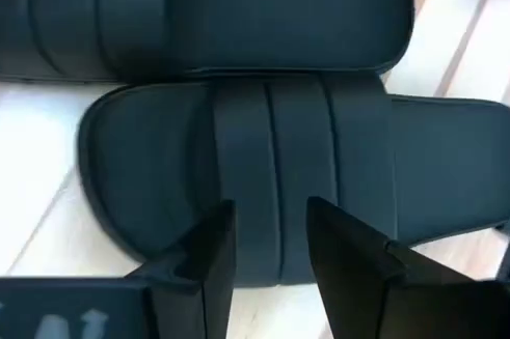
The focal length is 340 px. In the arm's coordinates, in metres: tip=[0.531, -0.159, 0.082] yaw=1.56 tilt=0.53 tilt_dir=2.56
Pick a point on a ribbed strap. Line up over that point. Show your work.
Ribbed strap: pixel (273, 173)
Spot straight below the gripper: (246, 208)
Offset right in the image ~ 0.011 m
Offset up in the image ~ 0.014 m
Image right, in the arm's axes = (cos(yaw), sin(yaw)) = (cos(1.56), sin(1.56)) = (0.011, 1.000)
Image up, in the arm's axes = (-sin(yaw), cos(yaw)) = (-1.000, 0.011)
Move = offset right * image right + offset up * image up = 0.011 * (0.011, 1.000) + 0.014 * (-1.000, 0.011) = (-0.014, 0.011) m
Goal = tip + move = (0.531, -0.159) + (-0.014, 0.011) = (0.517, -0.148) m
Distance to move = sqrt((-0.014)**2 + 0.011**2) = 0.018 m
Lined up already (within 0.02 m)? 0.018 < 0.02, so yes
